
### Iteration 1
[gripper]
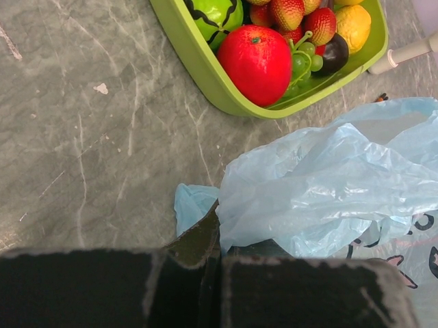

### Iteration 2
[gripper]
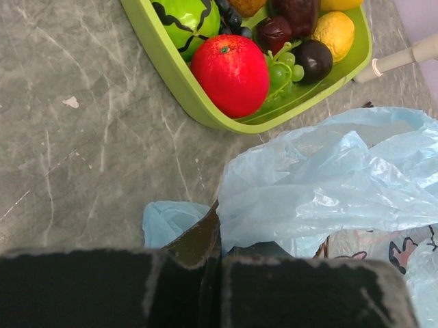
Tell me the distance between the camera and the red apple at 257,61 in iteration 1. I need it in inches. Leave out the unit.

10.5


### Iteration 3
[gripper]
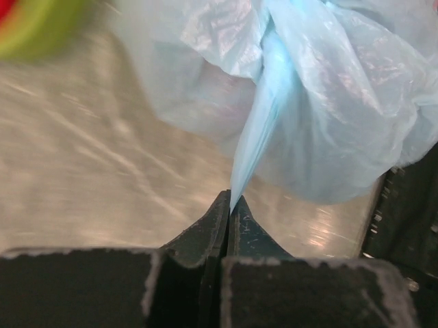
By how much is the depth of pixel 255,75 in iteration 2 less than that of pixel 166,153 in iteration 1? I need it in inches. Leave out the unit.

1.9

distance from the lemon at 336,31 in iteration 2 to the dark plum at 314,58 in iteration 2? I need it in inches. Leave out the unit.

2.6

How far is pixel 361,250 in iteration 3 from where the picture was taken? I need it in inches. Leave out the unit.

11.2

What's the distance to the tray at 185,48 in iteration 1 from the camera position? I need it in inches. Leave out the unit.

12.0

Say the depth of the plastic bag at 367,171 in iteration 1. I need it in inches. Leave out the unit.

3.8

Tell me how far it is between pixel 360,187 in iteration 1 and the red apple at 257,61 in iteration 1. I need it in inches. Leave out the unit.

7.9

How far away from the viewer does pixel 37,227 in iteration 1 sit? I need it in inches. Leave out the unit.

10.1

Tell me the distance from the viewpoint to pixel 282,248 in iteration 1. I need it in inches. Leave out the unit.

3.4

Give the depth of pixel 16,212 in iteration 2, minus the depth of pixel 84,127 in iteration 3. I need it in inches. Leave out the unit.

-2.5

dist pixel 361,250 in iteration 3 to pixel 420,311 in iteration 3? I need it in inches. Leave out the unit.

3.2

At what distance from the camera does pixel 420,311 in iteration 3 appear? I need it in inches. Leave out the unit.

10.6

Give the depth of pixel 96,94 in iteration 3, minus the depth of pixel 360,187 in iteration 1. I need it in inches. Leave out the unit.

8.8

